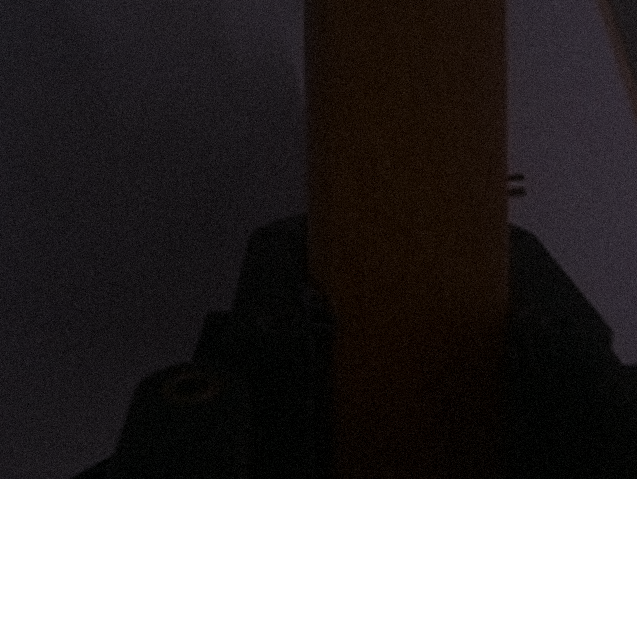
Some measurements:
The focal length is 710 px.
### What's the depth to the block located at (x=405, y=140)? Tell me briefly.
Depth: 8.1 cm.

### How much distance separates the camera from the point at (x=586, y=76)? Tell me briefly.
41.0 cm.

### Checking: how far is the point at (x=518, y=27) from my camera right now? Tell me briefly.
Depth: 37.4 cm.

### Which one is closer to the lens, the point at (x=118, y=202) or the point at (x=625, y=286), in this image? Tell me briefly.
The point at (x=118, y=202) is closer to the camera.

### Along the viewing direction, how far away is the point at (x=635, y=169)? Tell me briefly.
Around 42.2 cm.

